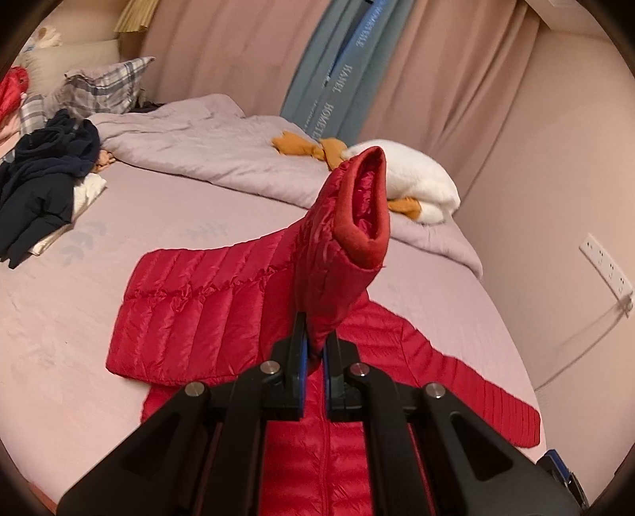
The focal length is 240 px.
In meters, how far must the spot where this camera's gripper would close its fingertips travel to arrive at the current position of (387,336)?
0.32

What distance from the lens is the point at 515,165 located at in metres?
1.01

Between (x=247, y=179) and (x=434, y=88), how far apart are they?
119.0cm

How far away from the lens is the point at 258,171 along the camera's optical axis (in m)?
0.66

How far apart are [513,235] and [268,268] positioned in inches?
54.40

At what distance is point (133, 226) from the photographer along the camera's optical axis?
402mm

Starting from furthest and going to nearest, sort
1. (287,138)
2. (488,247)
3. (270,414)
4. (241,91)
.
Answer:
(488,247)
(241,91)
(287,138)
(270,414)

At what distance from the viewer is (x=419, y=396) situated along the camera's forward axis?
0.07 meters

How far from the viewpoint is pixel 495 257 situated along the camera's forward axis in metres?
1.11

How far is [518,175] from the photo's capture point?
38.97 inches

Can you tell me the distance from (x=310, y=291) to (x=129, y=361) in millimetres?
243

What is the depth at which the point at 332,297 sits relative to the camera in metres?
0.09

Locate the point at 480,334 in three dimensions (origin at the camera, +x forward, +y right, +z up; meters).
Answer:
(0.545, 0.448, -0.204)

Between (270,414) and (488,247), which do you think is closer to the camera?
(270,414)

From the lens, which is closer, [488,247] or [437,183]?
[437,183]

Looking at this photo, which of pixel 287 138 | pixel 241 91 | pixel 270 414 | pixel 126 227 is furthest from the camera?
pixel 241 91

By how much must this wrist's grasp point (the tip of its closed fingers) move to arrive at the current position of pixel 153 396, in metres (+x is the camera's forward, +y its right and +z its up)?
(0.073, -0.192, -0.125)

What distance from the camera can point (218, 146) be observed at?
0.70m

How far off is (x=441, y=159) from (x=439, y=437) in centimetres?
157.7

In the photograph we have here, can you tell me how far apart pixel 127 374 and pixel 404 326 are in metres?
0.45

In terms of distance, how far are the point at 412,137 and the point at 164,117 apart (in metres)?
1.30

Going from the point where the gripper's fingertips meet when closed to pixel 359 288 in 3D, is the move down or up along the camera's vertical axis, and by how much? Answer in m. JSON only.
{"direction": "up", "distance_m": 0.024}

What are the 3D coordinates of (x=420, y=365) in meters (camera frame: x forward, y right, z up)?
(0.382, 0.184, -0.189)

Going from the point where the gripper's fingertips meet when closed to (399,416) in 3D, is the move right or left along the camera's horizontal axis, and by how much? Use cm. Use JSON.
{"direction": "right", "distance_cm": 2.3}

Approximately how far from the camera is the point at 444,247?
31.38 inches

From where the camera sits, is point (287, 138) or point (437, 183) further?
point (287, 138)

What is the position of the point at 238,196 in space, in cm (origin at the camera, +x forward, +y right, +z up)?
(63.2, -21.8, 17.5)
